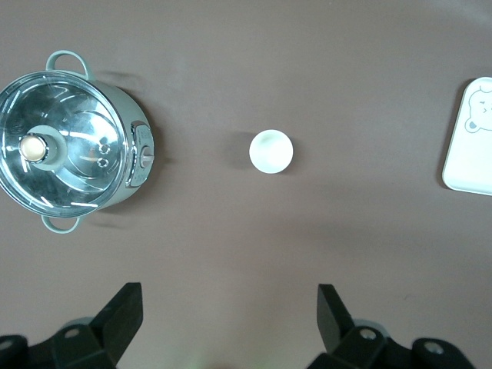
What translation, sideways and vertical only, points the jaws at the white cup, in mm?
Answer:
right 52, then up 99
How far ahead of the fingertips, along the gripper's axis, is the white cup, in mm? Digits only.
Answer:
403
